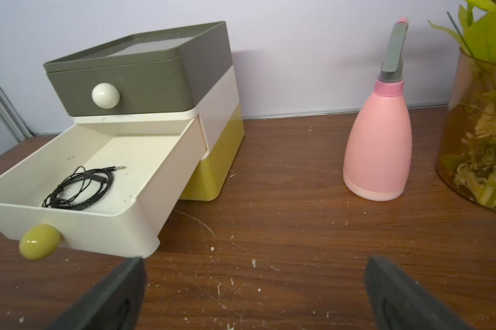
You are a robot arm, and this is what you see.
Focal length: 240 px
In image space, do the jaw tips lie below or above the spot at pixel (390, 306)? Above.
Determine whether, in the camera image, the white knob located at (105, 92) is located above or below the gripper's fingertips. Above.
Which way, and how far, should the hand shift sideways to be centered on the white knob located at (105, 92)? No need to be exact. 175 mm to the left.
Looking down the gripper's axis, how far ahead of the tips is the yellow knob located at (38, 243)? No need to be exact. 92 mm.
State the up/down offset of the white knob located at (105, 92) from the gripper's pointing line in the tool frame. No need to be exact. 2 mm up.
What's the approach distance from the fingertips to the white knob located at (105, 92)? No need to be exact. 219 mm.
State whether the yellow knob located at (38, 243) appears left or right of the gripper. Left.
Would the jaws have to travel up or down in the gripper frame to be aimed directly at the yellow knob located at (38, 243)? Down.
